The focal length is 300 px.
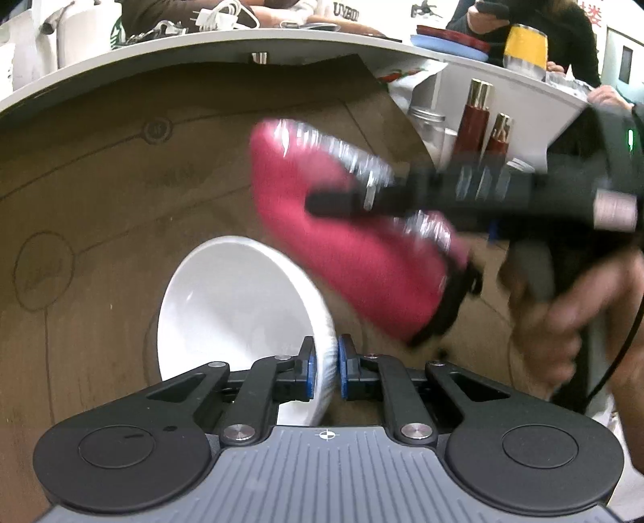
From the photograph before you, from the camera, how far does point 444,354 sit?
22.9 centimetres

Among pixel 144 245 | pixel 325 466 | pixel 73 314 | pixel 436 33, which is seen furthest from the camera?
pixel 436 33

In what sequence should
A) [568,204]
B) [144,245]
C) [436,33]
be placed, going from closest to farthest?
[568,204] → [144,245] → [436,33]

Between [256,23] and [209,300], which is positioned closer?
[209,300]

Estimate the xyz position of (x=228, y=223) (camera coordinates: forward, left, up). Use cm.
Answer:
(33.7, 11.6, 6.0)

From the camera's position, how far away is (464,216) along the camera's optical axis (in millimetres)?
109

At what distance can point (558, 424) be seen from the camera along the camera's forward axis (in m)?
0.050

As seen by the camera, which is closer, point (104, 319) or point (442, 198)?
point (442, 198)

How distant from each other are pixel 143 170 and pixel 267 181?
0.792ft

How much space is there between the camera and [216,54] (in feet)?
1.060

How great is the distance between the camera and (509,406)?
0.202ft

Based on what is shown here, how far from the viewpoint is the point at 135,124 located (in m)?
0.282

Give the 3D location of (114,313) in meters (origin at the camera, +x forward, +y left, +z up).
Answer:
(0.231, 0.203, -0.037)

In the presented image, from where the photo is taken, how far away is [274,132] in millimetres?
161

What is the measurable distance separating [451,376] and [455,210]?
2.40 inches

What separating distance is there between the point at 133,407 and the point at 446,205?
0.122 m

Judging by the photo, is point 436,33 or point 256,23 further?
point 436,33

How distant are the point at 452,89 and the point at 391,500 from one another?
629 mm

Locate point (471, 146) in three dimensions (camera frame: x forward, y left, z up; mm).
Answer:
(447, -251, 224)

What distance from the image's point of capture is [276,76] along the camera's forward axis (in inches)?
15.75

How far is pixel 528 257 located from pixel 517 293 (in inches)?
0.87

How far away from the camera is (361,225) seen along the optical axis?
15.3cm

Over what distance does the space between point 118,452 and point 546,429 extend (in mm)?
96
